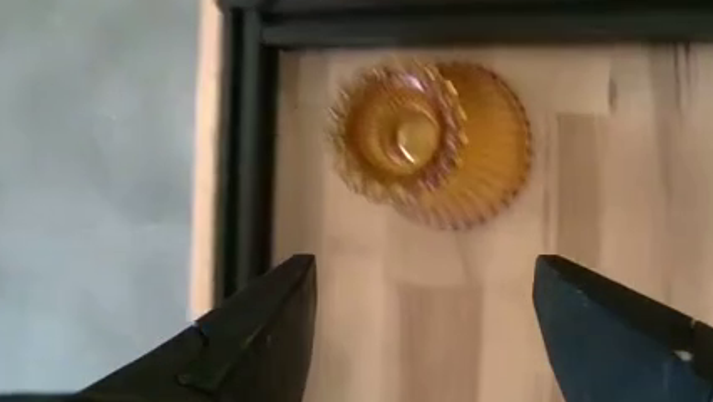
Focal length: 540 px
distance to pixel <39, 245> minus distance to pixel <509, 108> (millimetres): 1175
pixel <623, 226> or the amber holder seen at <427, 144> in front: amber holder seen at <427, 144>
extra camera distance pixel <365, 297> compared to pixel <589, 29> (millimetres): 49
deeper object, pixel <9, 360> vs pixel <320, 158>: pixel <9, 360>
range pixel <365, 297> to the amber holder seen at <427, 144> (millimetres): 105
